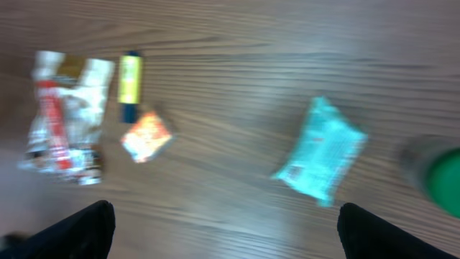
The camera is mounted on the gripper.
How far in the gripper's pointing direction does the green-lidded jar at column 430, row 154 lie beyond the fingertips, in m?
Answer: Around 0.141 m
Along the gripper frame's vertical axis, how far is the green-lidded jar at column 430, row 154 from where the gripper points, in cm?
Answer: Down: 5.5 cm
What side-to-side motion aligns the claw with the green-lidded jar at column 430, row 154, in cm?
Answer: Right: 21.4 cm
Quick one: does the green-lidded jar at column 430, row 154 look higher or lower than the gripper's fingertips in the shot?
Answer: Higher
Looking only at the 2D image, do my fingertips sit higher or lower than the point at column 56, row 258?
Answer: Higher
